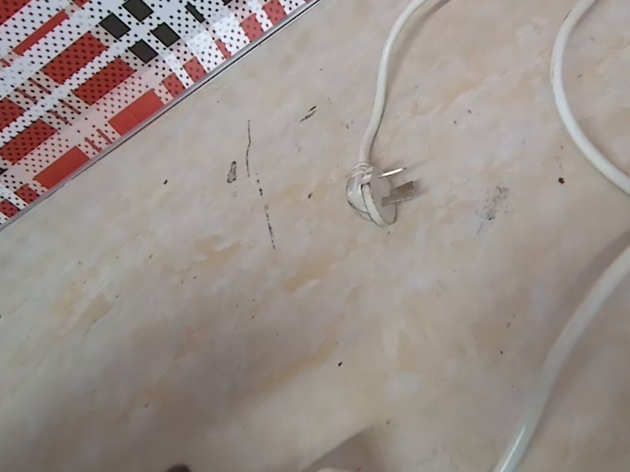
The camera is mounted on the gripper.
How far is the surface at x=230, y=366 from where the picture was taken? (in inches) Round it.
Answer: 13 inches.
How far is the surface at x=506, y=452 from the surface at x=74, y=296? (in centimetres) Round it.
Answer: 39 centimetres.
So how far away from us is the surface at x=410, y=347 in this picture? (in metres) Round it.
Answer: 0.25 metres.
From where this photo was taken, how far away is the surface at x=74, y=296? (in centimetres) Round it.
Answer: 47 centimetres.
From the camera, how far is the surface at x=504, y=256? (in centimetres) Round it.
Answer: 24 centimetres.
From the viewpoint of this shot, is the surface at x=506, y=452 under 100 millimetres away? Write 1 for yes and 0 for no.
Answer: 0
